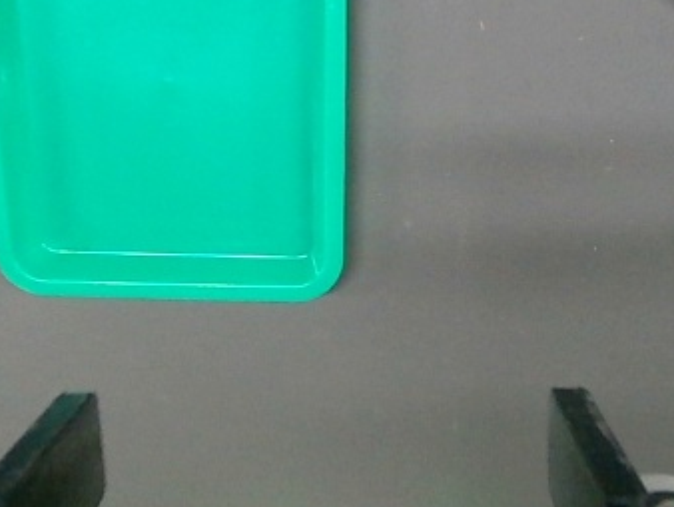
Input: What's the straight-line gap from fingertip to the green tray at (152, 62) (mm)? Roughly is fine. Leave out the unit.
Output: 450
